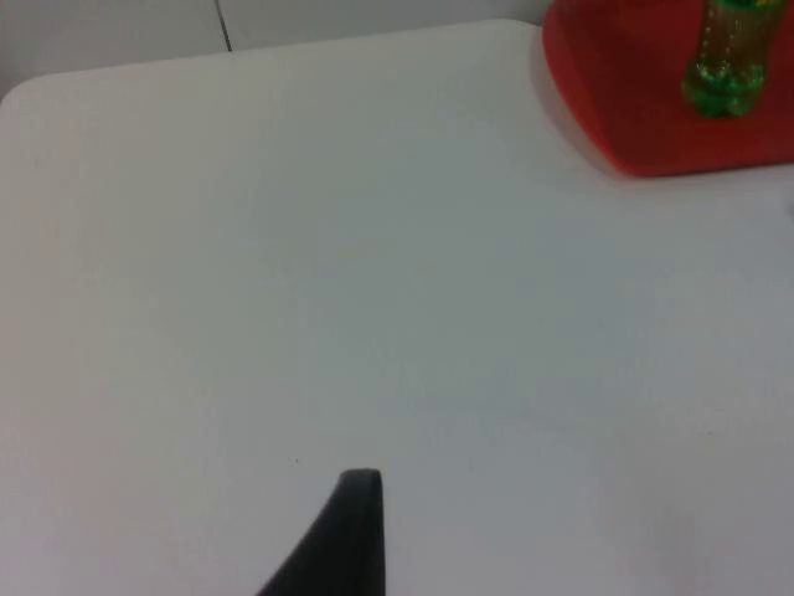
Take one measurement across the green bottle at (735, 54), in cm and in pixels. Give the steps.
True span: about 5.3 cm
Opposite edges: (699, 45), (766, 63)
Span in pixels = sqrt((766 - 699)^2 + (63 - 45)^2) = 69 px
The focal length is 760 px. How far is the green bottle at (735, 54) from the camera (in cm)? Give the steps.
Distance = focal length * true span / span in pixels = 760 * 5.3 / 69 = 58.4 cm
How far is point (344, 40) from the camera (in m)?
0.741
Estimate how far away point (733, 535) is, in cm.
40.3
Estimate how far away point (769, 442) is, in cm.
43.7
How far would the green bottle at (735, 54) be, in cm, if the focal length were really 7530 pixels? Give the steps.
Distance = focal length * true span / span in pixels = 7530 * 5.3 / 69 = 578.4 cm
